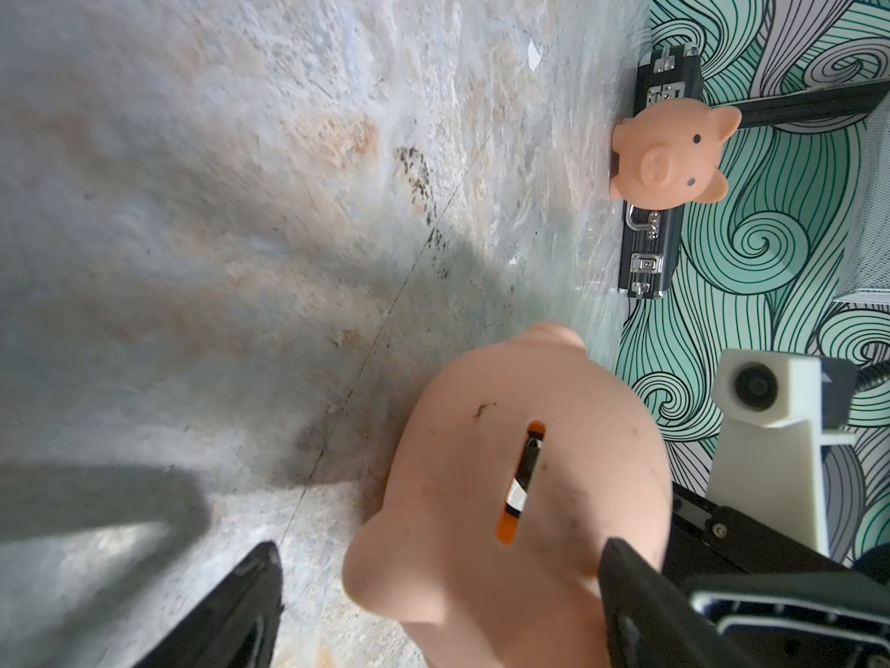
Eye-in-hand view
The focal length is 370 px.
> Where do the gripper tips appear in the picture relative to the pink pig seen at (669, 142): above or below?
below
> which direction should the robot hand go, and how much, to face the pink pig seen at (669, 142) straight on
right by 23.3 centimetres and up by 8.5 centimetres
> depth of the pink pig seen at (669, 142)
37.3 centimetres
